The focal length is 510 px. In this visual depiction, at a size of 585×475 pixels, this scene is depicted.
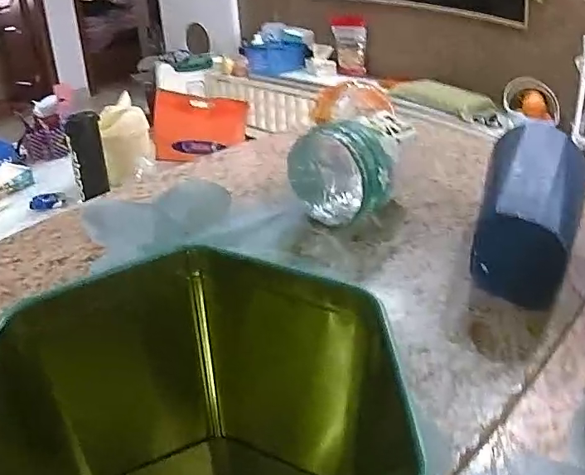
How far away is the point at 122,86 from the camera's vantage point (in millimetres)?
3719

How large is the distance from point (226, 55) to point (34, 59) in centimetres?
176.8

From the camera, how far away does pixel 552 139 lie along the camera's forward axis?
0.28 metres

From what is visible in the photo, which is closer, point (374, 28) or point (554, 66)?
point (554, 66)

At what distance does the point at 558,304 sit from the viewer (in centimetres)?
25.7

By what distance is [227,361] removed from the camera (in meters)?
0.15

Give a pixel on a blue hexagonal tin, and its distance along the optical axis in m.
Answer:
[524,213], 0.234 m

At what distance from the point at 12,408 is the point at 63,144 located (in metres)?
1.30

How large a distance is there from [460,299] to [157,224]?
7.53 inches

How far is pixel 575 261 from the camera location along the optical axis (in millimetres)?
299

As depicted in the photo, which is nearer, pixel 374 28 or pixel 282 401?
pixel 282 401

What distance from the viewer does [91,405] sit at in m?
0.13

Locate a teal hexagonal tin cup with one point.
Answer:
[177, 443]

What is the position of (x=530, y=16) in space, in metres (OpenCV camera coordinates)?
(0.878, -0.819, 1.553)

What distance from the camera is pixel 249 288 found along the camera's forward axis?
0.14 meters

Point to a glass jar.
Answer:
(338, 179)

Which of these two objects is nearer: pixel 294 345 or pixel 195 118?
pixel 294 345

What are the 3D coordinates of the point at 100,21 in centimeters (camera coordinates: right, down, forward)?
(-139.7, -180.2, 360.1)

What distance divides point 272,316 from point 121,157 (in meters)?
0.97

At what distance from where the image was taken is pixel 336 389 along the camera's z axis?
0.13 meters
